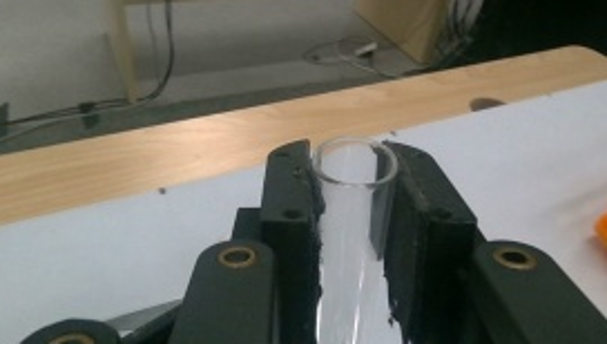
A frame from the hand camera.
1. How far from the camera would you say the point at (324, 88) is (cm)? Round it.
about 177 cm
2. The point at (378, 101) and the point at (340, 7): distance (cm)? Round it.
about 202 cm
3. Looking at this photo, is the point at (181, 168) or the point at (351, 117) farther from where the picture was taken?
the point at (351, 117)
4. In this photo, does the point at (458, 220) lie less than 3 cm from the point the shot was taken from?
no
5. For the log: distance between the point at (123, 137) and the point at (181, 168) (cm)? Round it.
about 7 cm
6. What distance is the point at (340, 7) from the camera at (cm)? Round it.
about 238 cm
7. Compare the depth of the point at (123, 137) and the point at (378, 101); which is closer to the camera?
the point at (123, 137)
